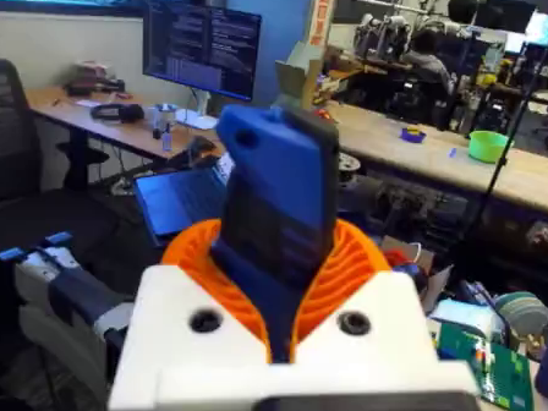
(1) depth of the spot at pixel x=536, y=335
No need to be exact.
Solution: 109 cm
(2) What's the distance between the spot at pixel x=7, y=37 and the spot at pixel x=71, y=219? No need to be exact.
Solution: 106 cm
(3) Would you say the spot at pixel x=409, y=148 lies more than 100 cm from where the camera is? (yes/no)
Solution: Yes
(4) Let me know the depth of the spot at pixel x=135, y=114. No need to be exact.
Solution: 199 cm
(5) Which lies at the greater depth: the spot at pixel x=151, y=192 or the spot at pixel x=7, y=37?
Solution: The spot at pixel x=7, y=37
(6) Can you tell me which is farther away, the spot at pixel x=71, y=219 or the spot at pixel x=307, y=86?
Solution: The spot at pixel x=307, y=86
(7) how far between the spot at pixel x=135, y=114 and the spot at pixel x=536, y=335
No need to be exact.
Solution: 170 cm
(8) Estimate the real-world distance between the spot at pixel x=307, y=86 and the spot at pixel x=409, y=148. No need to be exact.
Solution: 64 cm
